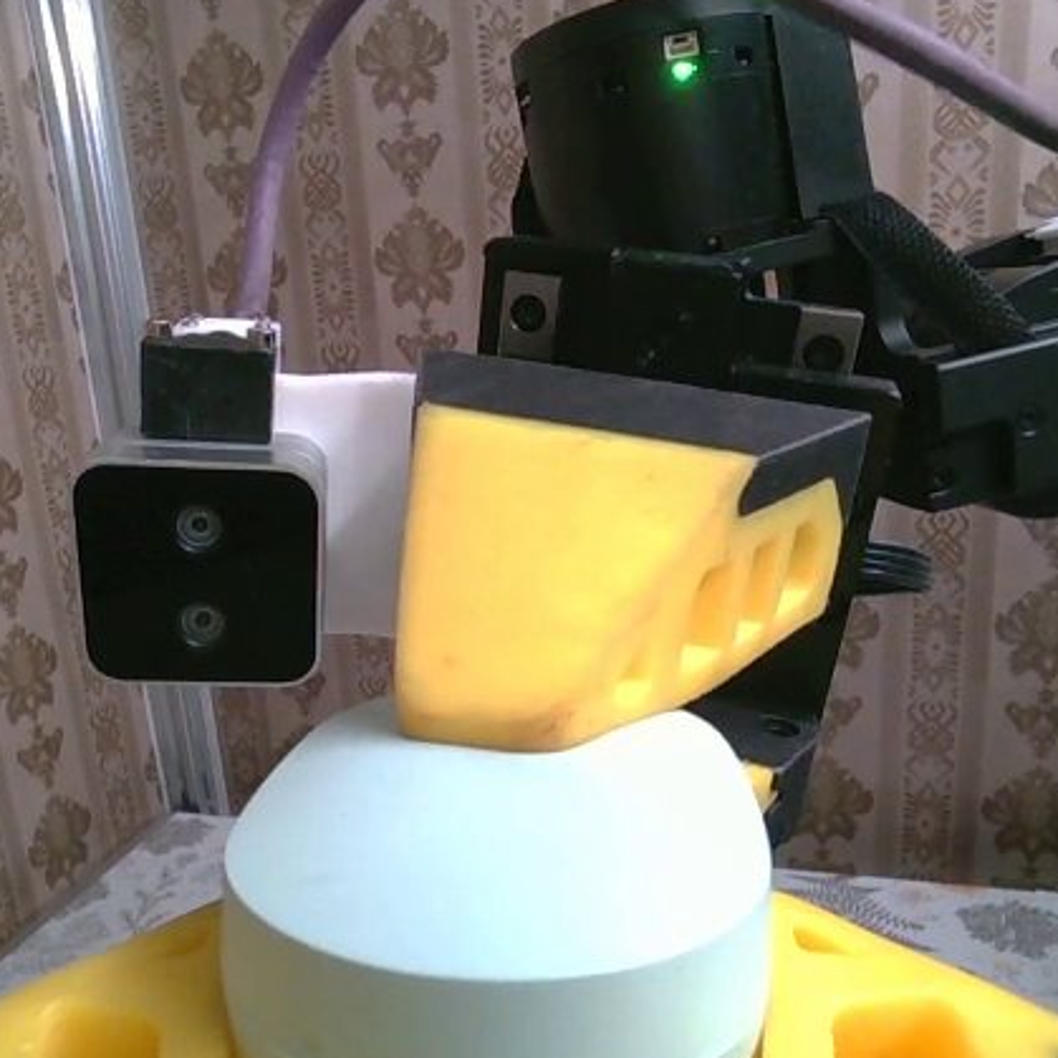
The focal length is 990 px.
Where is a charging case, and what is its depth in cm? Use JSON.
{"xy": [496, 958], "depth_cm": 6.0}
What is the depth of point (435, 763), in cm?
7.7
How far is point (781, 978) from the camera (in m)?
0.076
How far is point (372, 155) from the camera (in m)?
0.695
